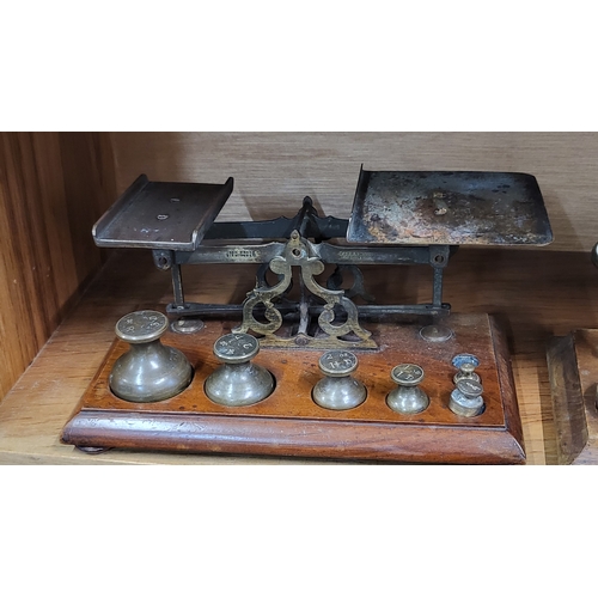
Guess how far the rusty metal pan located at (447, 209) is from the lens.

0.613 m

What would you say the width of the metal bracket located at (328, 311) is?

0.064 m

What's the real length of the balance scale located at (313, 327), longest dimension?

0.219 m

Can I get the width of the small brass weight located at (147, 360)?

0.034 m

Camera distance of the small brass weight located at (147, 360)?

0.599 m

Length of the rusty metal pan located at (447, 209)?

0.092 m

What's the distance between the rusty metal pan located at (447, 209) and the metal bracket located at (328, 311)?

0.076 m

